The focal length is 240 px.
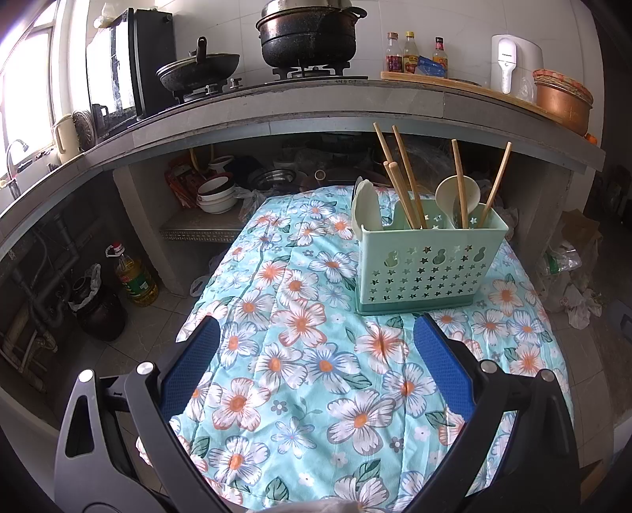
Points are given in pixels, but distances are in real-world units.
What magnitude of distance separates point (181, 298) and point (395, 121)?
1.119m

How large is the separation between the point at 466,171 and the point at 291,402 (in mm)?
941

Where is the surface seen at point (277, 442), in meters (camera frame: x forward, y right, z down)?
(0.190, -0.042, 0.197)

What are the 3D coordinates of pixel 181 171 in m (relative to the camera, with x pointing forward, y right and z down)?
(0.887, -0.583, -0.344)

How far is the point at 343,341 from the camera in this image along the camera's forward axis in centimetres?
28.6

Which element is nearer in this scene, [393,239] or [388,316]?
[393,239]

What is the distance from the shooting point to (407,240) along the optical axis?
0.786 feet

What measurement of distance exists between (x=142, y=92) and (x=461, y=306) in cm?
125.5

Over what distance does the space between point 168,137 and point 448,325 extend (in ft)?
2.382

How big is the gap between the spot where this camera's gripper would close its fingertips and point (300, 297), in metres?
0.205

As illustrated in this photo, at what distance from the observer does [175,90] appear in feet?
1.905

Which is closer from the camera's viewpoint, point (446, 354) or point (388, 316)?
point (446, 354)

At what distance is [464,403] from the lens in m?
0.058

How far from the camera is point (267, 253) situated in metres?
0.421

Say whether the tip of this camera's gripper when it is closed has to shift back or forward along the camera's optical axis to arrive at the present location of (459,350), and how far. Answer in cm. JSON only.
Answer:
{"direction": "back", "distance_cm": 5.4}

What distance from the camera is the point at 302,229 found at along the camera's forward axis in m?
0.460

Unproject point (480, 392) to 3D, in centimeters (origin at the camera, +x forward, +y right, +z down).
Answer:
(5.6, 5.3, 4.6)

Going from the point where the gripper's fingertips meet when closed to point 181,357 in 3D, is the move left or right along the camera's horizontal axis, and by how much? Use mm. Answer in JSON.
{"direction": "left", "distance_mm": 47}

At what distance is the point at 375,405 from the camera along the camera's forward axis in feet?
0.707

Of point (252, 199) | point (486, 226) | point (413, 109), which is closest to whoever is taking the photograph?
point (486, 226)

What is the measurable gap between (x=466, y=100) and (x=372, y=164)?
0.573m

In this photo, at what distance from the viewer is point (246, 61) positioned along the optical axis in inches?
31.55

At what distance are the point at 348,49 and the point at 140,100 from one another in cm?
85.6

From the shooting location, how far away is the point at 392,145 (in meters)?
0.617

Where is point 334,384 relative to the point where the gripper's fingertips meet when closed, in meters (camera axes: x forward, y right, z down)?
(0.110, 0.019, 0.114)

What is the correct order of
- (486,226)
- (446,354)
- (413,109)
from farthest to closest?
(413,109)
(486,226)
(446,354)

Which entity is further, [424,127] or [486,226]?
[424,127]
